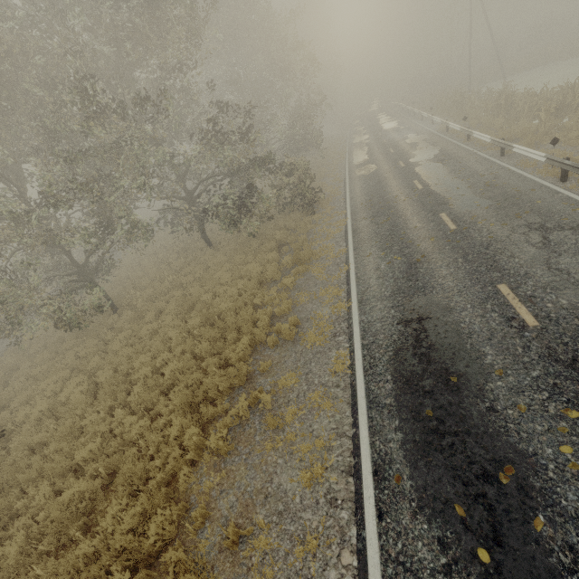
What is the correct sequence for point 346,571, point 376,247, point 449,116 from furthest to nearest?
1. point 449,116
2. point 376,247
3. point 346,571

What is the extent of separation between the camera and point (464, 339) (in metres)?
6.25

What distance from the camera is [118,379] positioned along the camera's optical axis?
1005 cm

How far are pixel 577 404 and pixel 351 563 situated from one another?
13.8 feet

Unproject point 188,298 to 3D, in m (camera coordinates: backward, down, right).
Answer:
(-13.69, 0.41, -4.77)

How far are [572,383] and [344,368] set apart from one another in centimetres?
407

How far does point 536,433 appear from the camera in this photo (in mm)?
4414

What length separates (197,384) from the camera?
28.6ft

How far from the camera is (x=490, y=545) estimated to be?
12.0 feet

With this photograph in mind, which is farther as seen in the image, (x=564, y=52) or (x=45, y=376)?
(x=564, y=52)

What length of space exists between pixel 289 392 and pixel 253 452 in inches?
61.2

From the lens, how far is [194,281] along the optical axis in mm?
15203

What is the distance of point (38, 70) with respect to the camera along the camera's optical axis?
11414 mm

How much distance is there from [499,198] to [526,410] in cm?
897

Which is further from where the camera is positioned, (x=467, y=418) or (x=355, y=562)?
(x=467, y=418)

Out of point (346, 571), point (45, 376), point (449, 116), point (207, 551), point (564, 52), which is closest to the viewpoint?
point (346, 571)

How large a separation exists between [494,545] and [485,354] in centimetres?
319

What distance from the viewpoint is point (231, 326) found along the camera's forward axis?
993 centimetres

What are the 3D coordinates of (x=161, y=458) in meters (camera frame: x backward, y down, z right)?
(-6.77, 3.95, -2.99)

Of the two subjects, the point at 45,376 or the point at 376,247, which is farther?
the point at 45,376

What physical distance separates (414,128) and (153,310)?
28.3 metres

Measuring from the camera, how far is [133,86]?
1445cm
